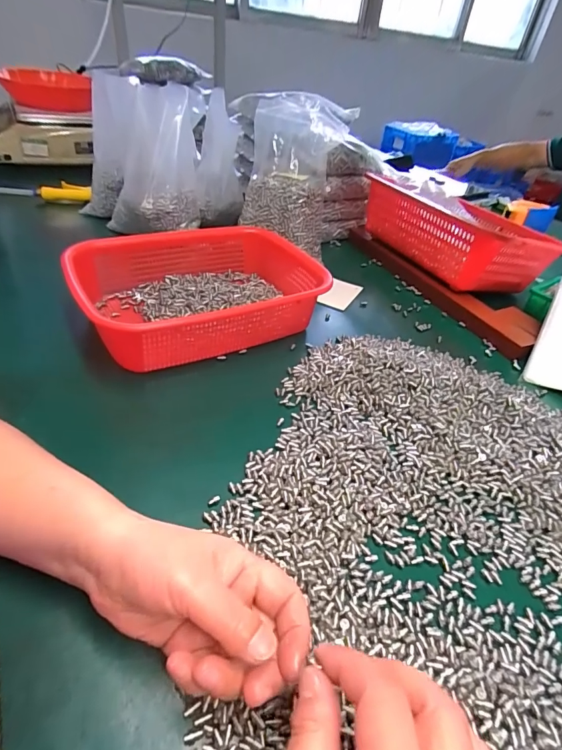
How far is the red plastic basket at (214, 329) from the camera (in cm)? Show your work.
Endpoints: (77, 306), (332, 277)
Physical size ≈ 31.7 cm
Size in pixels = √((332 - 77)² + (306 - 277)²) = 257 px
Focal length ≈ 410 px
Distance from the camera = focal length · physical size / size in pixels = 410 · 31.7 / 257 = 50.6 cm
